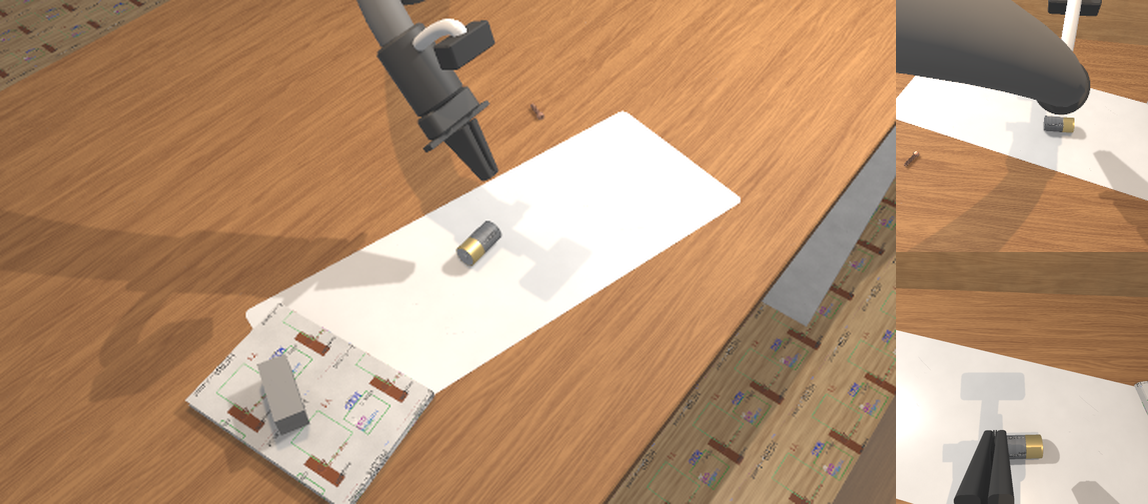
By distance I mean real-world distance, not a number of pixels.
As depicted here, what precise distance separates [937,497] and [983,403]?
0.376 ft

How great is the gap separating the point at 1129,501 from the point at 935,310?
14.87 inches

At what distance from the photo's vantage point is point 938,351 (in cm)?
27.3

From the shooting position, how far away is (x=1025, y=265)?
21.44 inches

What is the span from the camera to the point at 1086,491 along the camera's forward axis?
213 millimetres

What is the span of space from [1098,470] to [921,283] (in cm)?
68.5

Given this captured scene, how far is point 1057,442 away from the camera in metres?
0.23

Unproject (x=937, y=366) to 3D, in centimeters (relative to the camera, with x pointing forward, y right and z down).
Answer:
(26.2, -12.2, -1.6)

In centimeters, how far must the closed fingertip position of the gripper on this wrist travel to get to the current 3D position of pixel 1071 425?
13.7

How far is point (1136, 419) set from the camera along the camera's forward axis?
0.26 m

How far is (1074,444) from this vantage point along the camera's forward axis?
0.23 meters

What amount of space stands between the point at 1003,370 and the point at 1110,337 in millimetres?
186

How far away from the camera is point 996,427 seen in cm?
23.4

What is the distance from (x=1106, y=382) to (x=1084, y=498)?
153mm

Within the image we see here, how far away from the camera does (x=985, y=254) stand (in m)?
0.51

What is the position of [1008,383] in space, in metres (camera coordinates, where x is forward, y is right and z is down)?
(0.261, -0.019, 0.008)

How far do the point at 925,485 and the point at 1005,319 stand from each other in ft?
0.84

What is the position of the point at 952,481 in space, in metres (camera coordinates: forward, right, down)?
(0.204, -0.077, 0.116)

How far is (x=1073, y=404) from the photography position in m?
0.26
